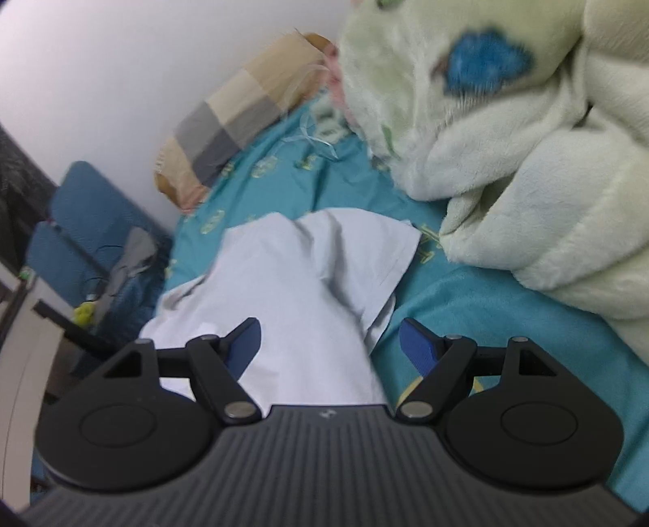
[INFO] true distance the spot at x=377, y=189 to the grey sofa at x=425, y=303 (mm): no grey sofa visible
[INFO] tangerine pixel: not in this picture
[INFO] pixel of the rumpled pale green fleece blanket: x=527, y=161
